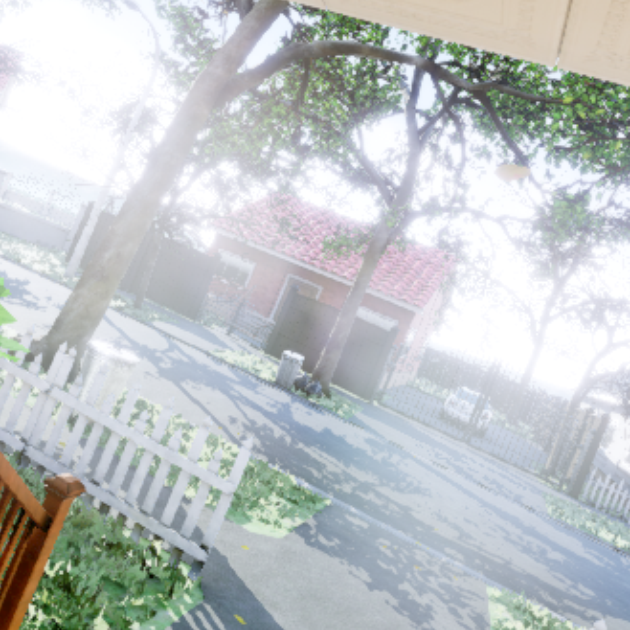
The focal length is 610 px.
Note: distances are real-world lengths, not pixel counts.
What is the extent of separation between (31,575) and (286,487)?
6.02 metres

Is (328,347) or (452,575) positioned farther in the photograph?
(328,347)

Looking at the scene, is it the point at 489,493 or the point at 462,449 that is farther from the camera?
the point at 462,449

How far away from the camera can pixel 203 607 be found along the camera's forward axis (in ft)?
15.5

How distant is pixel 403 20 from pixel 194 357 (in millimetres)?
14245

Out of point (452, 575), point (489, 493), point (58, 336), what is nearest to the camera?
point (452, 575)

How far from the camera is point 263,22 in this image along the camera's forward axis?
9263 millimetres

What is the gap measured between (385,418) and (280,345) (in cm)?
474

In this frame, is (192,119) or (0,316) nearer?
(0,316)

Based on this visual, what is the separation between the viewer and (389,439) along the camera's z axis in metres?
16.2

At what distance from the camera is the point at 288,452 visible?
10673 mm

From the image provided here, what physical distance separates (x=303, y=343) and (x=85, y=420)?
51.5ft

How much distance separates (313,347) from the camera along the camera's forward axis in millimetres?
21003

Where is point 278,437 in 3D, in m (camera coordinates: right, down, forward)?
(-0.68, 2.24, 11.43)

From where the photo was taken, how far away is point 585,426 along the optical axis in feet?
61.3

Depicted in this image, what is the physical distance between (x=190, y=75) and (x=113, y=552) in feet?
57.0

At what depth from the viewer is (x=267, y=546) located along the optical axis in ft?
20.7

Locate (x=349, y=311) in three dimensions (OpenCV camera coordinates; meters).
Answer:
(1.00, -0.15, 18.09)

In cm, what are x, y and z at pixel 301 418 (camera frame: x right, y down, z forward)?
(-32, 231, 1403)

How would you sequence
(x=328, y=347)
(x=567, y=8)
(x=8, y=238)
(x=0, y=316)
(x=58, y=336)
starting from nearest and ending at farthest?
(x=567, y=8) → (x=0, y=316) → (x=58, y=336) → (x=328, y=347) → (x=8, y=238)

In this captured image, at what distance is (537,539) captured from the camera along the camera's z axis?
39.6 feet

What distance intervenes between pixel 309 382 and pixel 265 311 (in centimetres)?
990

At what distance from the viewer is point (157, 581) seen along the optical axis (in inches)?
190
